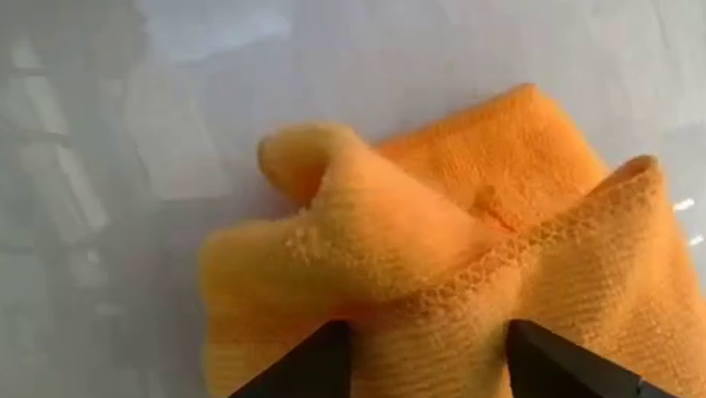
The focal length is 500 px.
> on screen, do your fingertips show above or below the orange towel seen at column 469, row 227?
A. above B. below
B.
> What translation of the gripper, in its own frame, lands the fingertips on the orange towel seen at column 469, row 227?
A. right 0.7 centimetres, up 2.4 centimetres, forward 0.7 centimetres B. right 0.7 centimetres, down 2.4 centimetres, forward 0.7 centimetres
A.
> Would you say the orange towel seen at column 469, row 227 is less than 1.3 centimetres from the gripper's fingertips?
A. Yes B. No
B.
